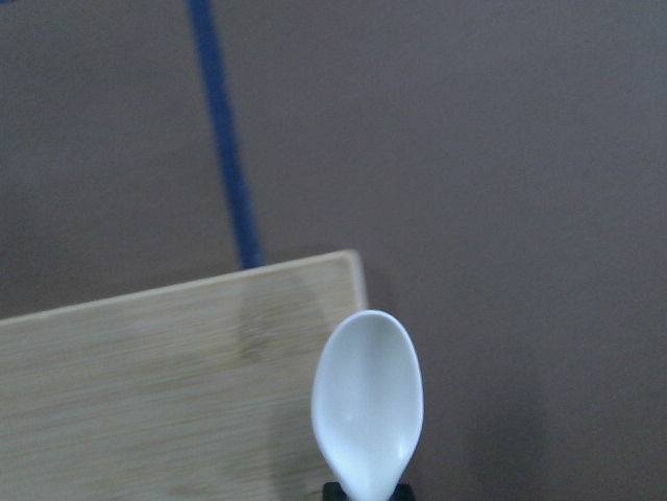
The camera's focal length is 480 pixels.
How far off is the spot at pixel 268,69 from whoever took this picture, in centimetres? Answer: The depth is 20.5 cm.
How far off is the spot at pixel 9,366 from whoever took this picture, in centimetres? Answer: The depth is 18.4 cm.
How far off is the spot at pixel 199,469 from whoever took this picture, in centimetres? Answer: The depth is 18.4 cm.
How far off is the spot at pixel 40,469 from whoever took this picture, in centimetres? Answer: The depth is 18.3 cm.
